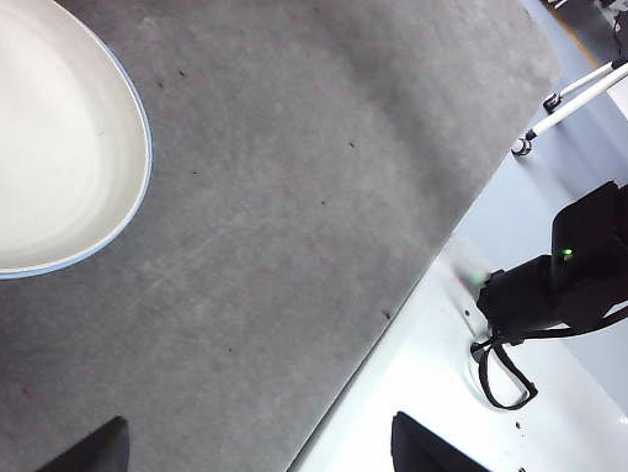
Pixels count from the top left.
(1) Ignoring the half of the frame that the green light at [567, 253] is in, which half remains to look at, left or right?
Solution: left
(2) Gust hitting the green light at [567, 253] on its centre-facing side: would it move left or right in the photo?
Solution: right
